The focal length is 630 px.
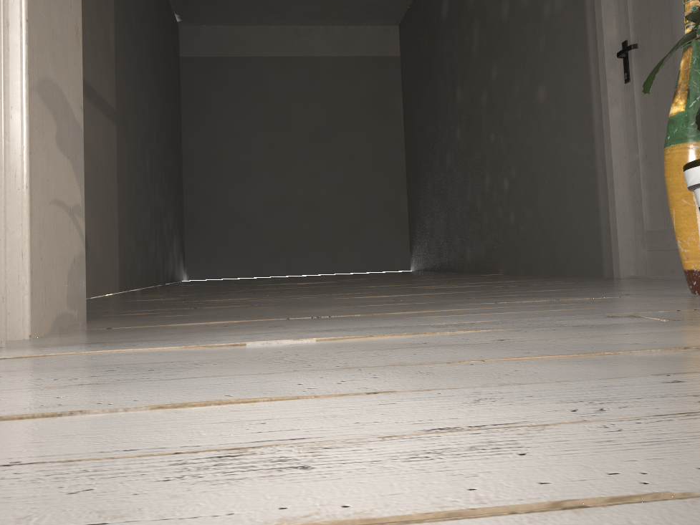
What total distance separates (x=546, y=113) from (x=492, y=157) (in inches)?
37.0

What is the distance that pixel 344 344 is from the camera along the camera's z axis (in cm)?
106

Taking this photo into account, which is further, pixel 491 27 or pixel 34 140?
pixel 491 27

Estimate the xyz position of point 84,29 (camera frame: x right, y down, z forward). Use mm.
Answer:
(-1441, -1264, 3345)

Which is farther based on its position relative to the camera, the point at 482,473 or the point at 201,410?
the point at 201,410

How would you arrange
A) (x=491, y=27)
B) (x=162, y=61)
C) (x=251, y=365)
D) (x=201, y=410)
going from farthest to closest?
(x=162, y=61)
(x=491, y=27)
(x=251, y=365)
(x=201, y=410)

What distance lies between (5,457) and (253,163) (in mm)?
7071

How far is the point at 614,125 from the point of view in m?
3.16

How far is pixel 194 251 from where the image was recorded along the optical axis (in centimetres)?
729

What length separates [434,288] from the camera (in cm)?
292

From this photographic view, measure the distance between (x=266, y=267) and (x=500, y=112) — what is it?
3736mm

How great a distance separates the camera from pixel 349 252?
7522 mm

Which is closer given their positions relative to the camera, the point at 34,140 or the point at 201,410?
the point at 201,410

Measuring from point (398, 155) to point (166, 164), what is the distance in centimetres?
283

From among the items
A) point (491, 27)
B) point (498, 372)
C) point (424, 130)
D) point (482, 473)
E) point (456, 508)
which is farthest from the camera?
point (424, 130)

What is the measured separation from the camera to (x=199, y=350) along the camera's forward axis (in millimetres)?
1069

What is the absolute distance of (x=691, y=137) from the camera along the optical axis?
1.71 meters

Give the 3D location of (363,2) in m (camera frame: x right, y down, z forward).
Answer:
(0.15, -2.88, 6.85)

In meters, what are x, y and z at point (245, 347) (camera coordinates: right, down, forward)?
(-0.18, 0.14, 1.09)

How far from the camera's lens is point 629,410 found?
0.56 meters

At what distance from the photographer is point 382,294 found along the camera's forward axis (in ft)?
8.30

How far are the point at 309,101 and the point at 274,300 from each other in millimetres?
5430

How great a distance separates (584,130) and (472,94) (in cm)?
186
